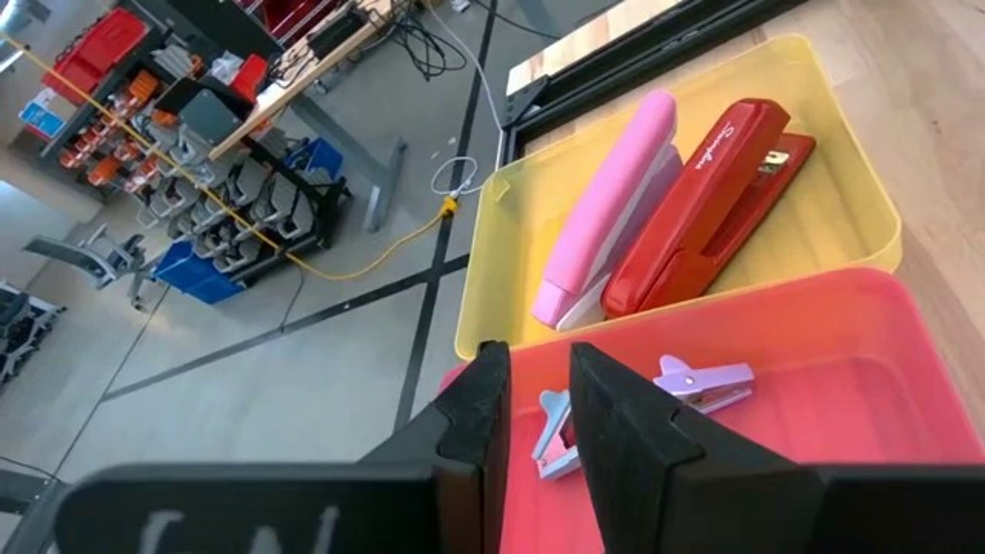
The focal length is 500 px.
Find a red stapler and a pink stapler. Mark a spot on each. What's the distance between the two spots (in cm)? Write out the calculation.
Red stapler: pixel (747, 159), depth ≈ 30.1 cm
Pink stapler: pixel (637, 174), depth ≈ 33.1 cm
Difference in the image plane ≈ 5.8 cm
Depth difference = 33.1 - 30.1 = 3.0 cm
Distance = sqrt(difference in the image plane^2 + depth difference^2) = sqrt(5.8^2 + 3.0^2) = 6.5 cm
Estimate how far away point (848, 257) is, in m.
0.284
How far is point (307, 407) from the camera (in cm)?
211.0
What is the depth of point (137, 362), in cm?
369.4
